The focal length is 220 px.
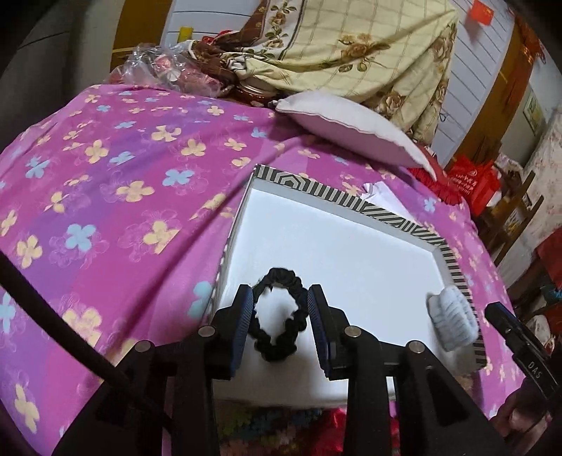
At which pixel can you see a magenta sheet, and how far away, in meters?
[123, 196], 0.187 meters

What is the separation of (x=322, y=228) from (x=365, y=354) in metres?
0.20

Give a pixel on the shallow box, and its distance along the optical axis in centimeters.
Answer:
(344, 231), 26.2 centimeters

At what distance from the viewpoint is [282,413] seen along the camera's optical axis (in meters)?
0.10

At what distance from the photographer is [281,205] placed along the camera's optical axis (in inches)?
9.97

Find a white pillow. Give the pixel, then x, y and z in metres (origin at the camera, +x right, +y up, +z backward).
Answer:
[351, 122], at (0.136, 0.219, -0.364)

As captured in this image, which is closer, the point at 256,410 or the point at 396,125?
the point at 256,410

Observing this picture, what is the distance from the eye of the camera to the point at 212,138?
12.44 inches

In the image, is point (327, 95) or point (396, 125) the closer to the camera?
point (327, 95)

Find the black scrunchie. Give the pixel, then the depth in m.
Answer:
[279,317], 0.162 m

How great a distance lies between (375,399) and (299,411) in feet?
0.30

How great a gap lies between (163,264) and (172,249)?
14mm

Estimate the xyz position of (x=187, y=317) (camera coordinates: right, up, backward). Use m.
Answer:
(-0.066, -0.058, -0.134)

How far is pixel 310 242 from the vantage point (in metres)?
0.23

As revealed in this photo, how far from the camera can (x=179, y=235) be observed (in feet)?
0.52

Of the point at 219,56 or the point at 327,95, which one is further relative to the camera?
the point at 219,56

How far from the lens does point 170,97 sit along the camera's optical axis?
16.86 inches

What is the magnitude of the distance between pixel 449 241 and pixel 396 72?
649 millimetres

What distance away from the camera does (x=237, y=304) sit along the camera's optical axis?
0.314ft

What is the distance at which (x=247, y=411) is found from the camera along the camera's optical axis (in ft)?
0.34

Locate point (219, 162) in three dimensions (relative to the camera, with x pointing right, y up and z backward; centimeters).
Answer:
(-8.7, 10.2, -28.1)
